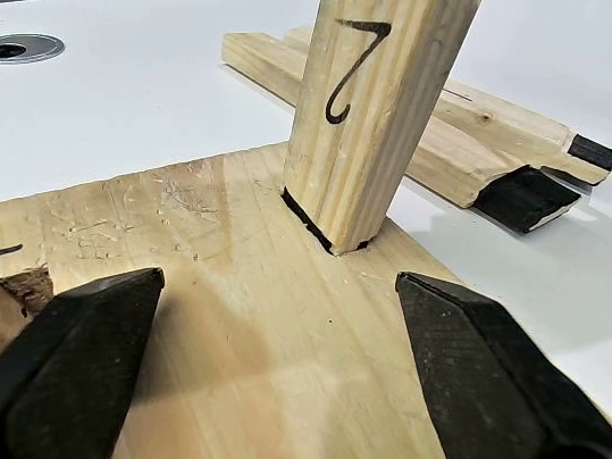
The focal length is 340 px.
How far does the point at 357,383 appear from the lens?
0.091 m

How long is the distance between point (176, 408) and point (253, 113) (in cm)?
19.5

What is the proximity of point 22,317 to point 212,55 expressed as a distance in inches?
9.86

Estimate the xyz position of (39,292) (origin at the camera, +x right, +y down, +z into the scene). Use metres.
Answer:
(-0.083, 0.020, 0.102)

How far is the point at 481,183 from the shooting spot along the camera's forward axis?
173mm

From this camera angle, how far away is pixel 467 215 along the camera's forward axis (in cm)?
17.5

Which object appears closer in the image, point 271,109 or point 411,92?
point 411,92

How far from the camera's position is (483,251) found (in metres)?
0.159

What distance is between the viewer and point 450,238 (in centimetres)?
16.2

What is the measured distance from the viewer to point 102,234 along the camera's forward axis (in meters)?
0.112

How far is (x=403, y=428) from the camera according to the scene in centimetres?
8.4

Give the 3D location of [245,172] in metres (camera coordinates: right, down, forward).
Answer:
(-0.025, -0.024, 0.145)

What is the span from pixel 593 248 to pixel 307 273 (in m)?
0.147

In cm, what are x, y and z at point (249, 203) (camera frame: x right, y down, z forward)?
(-2.2, -1.0, 13.3)

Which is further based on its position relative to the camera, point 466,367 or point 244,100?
point 244,100

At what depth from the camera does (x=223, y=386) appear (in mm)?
85

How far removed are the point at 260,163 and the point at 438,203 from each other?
0.092 metres

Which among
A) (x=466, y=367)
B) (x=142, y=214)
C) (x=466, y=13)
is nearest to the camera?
(x=466, y=367)

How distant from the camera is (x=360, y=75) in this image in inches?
3.87

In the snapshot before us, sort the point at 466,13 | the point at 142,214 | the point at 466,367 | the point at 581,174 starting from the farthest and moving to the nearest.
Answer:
1. the point at 581,174
2. the point at 142,214
3. the point at 466,13
4. the point at 466,367

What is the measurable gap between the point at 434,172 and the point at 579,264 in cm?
7.7

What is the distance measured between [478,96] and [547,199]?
0.347ft
